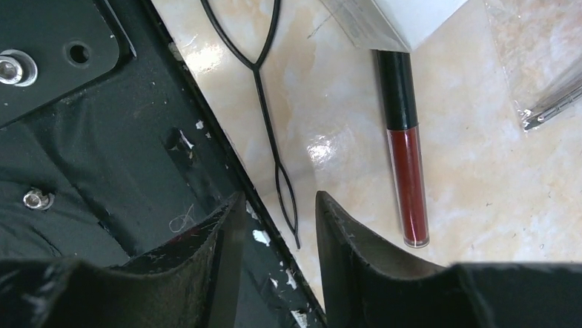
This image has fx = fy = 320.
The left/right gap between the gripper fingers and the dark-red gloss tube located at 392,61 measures 4.6 centimeters to the right.
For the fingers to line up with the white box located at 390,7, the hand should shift 3.2 centimeters to the right.
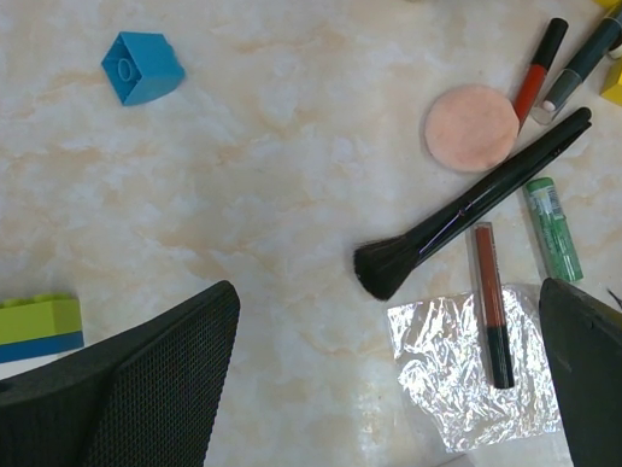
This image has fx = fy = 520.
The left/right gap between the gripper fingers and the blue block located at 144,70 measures 14.3 centimeters to the left.
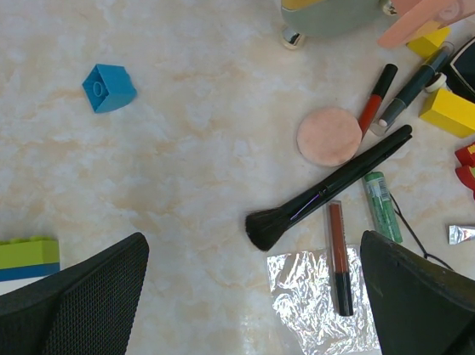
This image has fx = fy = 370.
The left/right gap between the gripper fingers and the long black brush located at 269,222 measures 1.4 centimeters to the right.
